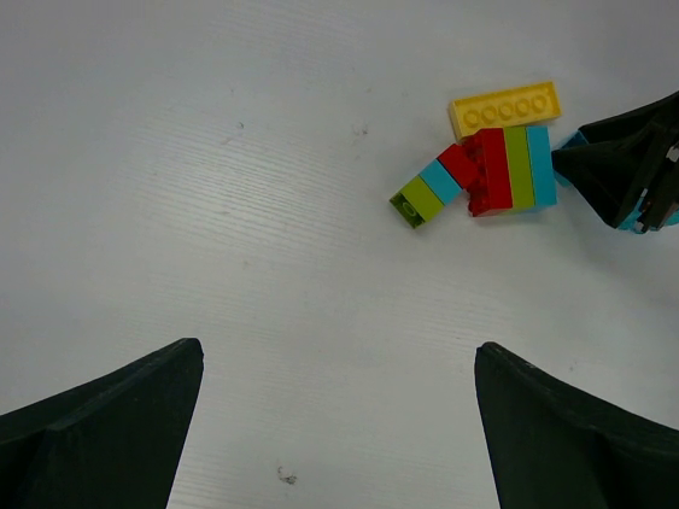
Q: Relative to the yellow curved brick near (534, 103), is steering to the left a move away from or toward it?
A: Away from
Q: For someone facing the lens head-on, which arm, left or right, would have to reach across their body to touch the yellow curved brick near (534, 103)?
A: Right
